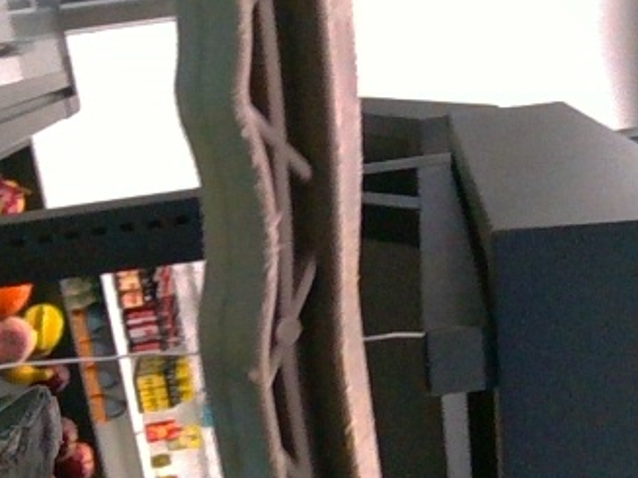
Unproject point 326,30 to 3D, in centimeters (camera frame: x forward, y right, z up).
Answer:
(8.1, 0.1, 2.1)

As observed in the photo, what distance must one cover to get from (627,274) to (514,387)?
0.07 m

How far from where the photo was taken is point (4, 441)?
83mm

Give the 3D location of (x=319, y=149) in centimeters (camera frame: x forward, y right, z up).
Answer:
(8.3, 0.0, 1.0)

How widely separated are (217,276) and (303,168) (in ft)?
0.05

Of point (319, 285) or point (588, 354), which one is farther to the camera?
point (588, 354)

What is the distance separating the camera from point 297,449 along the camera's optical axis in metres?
0.09

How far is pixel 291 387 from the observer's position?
0.09 m

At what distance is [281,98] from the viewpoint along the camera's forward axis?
0.08 m

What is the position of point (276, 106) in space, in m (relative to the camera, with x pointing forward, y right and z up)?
(0.080, -0.004, 0.014)

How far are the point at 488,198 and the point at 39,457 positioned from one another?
30.7 cm

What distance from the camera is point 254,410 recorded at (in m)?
0.08

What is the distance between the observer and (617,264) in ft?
1.04

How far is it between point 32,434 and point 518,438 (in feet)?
0.94

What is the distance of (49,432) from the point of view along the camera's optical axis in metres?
0.10

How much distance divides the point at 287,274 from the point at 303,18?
26mm

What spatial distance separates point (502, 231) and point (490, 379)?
0.07m

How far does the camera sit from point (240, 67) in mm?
75

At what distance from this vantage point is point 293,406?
85mm
